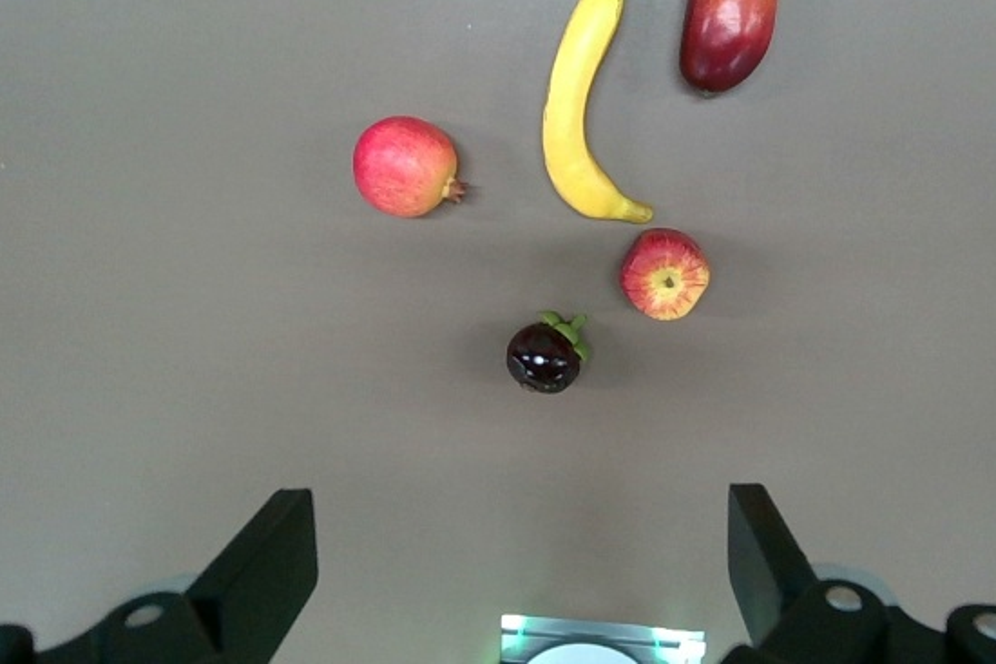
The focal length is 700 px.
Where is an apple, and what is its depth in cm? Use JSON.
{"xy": [663, 266], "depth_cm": 52.7}
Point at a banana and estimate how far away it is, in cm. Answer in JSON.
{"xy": [578, 176], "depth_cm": 54.2}
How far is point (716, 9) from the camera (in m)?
0.490
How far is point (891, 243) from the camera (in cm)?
57.2
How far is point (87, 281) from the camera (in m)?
0.624
